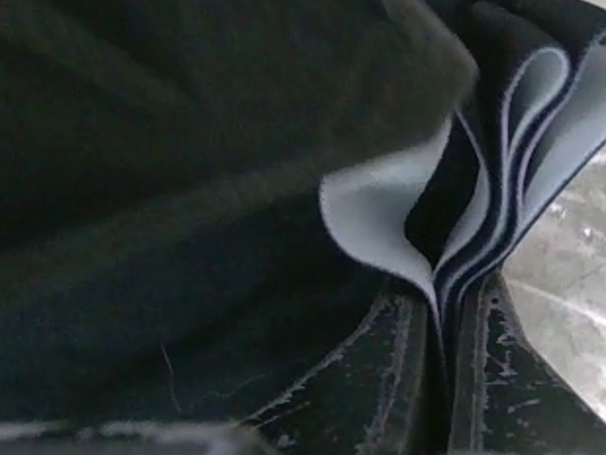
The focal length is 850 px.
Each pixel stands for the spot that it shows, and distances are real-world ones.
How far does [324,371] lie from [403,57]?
3.6 cm

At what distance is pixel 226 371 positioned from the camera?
0.163 metres

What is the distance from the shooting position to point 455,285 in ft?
0.414

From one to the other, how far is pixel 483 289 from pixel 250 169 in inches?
1.91

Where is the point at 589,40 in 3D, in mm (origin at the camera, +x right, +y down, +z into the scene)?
(41, -27, 115)

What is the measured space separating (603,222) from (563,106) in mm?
43

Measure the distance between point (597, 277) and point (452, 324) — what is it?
0.054 meters

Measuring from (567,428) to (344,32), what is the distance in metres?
0.047

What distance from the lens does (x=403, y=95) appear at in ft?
0.314

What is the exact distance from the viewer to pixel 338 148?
0.096m

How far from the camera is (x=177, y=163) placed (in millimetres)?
90

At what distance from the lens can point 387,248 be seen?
0.405ft

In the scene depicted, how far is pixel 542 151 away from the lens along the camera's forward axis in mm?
120

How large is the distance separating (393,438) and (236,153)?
3.4cm

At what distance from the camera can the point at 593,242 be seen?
15.4cm

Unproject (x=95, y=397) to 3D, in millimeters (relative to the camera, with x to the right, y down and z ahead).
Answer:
(-36, 31, 169)

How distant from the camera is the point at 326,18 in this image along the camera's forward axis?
89 millimetres

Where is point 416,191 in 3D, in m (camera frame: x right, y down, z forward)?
(0.017, -0.005, 0.125)
